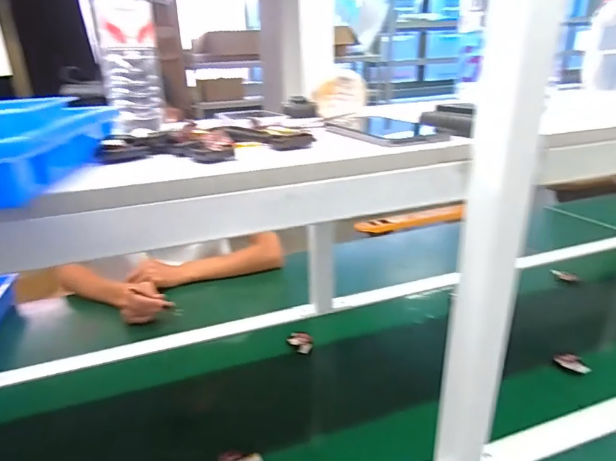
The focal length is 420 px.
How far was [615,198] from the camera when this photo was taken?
153.9cm

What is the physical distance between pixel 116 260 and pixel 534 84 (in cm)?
94.3

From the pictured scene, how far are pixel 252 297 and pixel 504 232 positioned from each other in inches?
31.23

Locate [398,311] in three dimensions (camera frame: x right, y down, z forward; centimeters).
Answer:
(18.3, 16.8, 87.5)

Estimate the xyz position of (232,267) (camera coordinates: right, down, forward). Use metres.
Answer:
(-0.192, 0.095, 1.057)

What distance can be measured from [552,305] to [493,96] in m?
1.031

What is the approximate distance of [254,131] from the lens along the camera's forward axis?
0.426m

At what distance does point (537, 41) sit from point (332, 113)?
28.1cm

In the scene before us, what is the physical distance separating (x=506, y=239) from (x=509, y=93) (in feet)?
0.424

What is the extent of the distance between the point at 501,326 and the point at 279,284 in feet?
2.328

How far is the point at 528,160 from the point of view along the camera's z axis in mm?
387

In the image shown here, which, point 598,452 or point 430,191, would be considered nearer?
point 430,191

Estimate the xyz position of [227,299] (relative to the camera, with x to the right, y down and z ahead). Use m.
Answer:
(-0.212, 0.182, 1.084)

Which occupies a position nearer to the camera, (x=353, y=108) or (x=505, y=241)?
(x=505, y=241)

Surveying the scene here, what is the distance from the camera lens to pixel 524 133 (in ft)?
1.224

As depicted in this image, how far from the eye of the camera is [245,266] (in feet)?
3.498

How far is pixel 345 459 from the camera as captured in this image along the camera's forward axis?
1.874 ft

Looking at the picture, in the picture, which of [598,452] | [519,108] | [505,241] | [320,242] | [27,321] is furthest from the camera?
[27,321]

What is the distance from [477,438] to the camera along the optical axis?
1.644ft

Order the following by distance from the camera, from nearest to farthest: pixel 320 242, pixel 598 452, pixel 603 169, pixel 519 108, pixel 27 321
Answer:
pixel 519 108 → pixel 598 452 → pixel 320 242 → pixel 27 321 → pixel 603 169

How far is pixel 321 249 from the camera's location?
0.852m

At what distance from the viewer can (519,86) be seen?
0.356 metres
